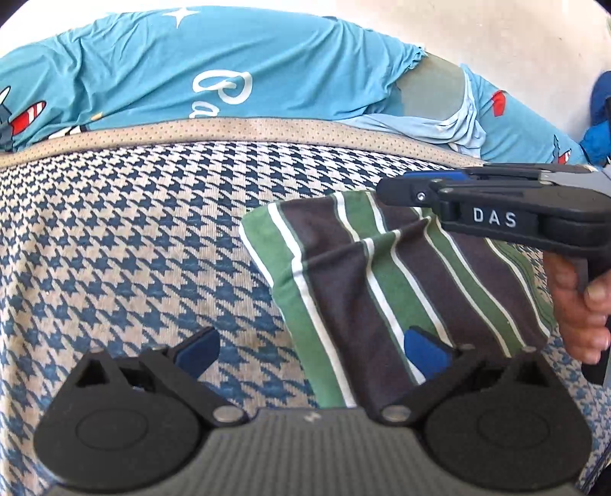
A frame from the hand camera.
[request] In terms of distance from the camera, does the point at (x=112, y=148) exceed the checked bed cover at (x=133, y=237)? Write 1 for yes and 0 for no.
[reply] 1
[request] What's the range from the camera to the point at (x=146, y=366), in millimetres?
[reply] 76 mm or so.
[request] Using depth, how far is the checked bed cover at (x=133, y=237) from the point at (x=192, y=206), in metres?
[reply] Straight line: 0.056 m.
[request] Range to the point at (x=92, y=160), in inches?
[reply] About 9.3 in from the camera.
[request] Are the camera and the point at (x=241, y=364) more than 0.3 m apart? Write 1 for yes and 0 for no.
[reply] 0
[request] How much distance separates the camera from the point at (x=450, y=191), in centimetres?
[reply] The point at (x=450, y=191) sits about 11.8 cm away.
